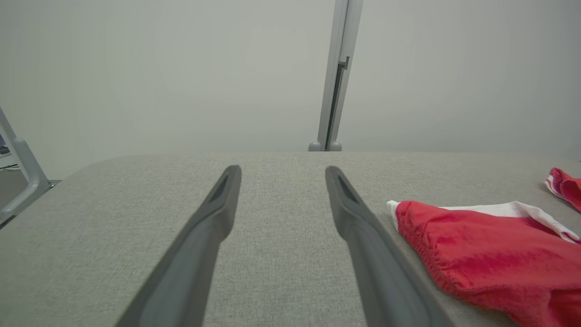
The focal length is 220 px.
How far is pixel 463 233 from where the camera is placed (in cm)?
19.1

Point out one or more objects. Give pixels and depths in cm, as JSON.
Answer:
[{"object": "red garment", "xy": [489, 254], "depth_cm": 17.1}]

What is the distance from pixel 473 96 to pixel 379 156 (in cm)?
51.6

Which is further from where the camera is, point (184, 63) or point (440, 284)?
point (184, 63)

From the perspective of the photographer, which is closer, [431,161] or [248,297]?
[248,297]

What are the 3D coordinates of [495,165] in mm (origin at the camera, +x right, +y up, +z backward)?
(390, -18, -406)

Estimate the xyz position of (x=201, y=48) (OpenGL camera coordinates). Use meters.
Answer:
(-0.234, 0.285, -0.581)

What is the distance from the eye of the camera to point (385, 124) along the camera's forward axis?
2.356ft

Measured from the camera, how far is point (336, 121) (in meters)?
0.707

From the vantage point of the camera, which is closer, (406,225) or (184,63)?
(406,225)

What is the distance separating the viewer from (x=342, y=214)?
0.260 ft

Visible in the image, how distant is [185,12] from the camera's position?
21.22 inches

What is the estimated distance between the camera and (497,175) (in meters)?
0.367

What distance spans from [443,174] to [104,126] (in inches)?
35.69

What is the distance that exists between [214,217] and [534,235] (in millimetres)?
255

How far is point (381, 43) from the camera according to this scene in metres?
0.593

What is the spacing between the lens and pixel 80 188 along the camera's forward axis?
31.8 cm

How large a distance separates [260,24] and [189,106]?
311mm
